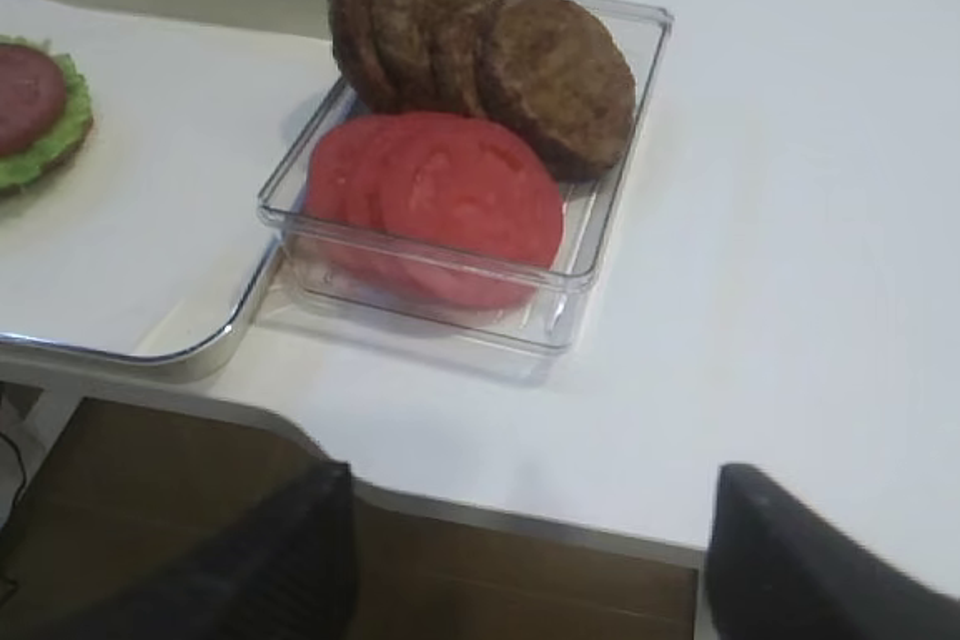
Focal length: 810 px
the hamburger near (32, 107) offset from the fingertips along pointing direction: 27.1 cm
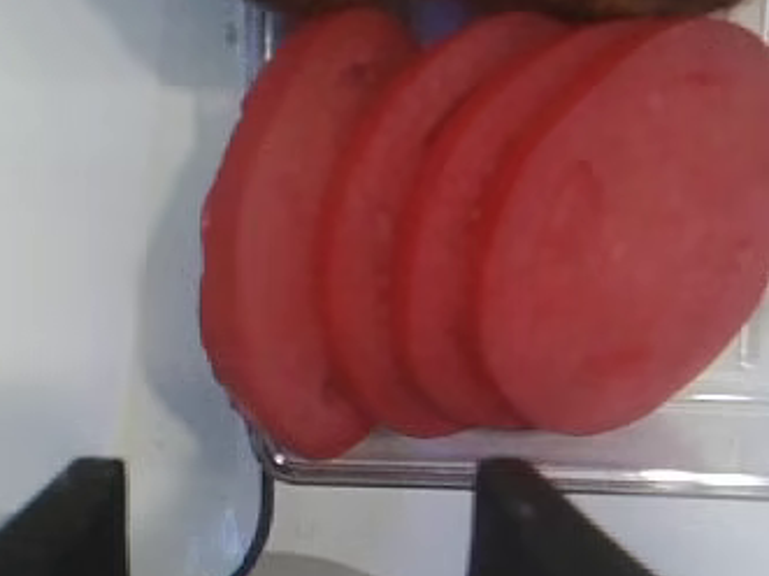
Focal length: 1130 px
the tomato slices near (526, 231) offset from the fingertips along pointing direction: 8.4 cm
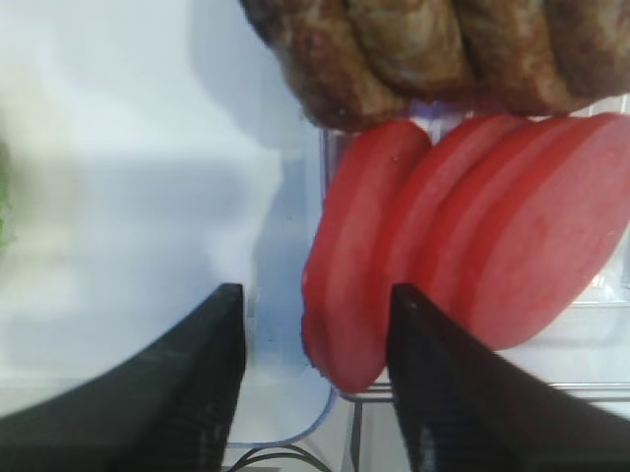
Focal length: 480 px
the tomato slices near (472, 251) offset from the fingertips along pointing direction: 1.5 cm
